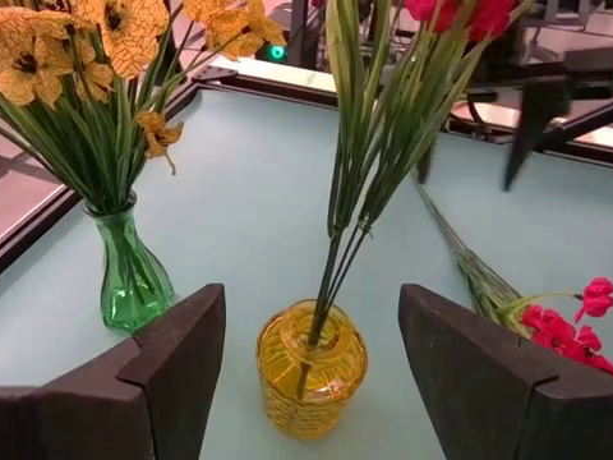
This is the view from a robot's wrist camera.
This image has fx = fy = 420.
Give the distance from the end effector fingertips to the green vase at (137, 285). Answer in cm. 26.0 cm
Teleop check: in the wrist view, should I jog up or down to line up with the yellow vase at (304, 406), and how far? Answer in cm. 13.0 cm down
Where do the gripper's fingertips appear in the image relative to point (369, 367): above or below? above
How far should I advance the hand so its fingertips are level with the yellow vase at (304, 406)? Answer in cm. 10.4 cm
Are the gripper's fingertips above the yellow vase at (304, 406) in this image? yes
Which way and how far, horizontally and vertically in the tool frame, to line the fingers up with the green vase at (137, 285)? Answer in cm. 12.7 cm left, then 9.9 cm down
